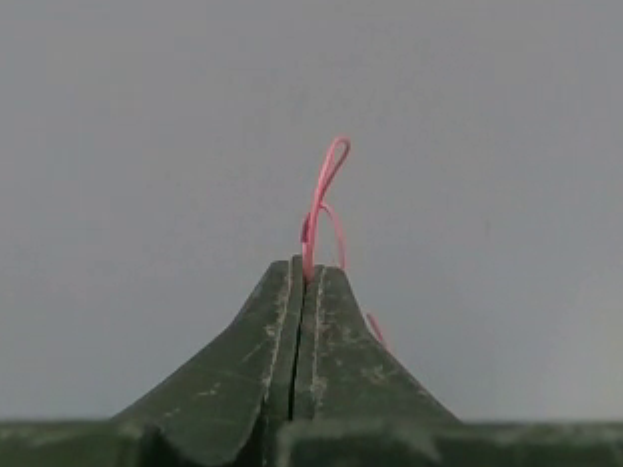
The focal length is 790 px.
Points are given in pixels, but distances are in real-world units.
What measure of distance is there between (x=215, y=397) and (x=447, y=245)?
672 mm

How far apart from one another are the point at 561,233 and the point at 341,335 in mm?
705

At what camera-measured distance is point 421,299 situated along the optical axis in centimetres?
76.8

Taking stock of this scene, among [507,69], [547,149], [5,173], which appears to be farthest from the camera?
[547,149]

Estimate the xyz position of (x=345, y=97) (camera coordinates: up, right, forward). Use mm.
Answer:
(113, 28, 641)

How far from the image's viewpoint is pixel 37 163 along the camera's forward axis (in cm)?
60.7

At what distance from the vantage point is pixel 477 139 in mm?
692

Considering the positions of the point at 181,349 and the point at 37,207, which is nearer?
the point at 37,207

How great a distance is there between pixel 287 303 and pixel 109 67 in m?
0.499

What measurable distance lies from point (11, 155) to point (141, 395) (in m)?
0.261

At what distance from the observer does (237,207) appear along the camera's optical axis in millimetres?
669

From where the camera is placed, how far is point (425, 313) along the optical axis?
77.7 cm

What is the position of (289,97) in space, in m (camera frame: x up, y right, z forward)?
(0.110, -0.017, 0.630)

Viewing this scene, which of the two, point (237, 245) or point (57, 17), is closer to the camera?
point (57, 17)

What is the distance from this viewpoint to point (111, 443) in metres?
0.037

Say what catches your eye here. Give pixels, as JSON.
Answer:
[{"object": "thin pink-red cable", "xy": [321, 187]}]

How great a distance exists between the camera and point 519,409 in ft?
2.853

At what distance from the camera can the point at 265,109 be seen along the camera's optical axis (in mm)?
630
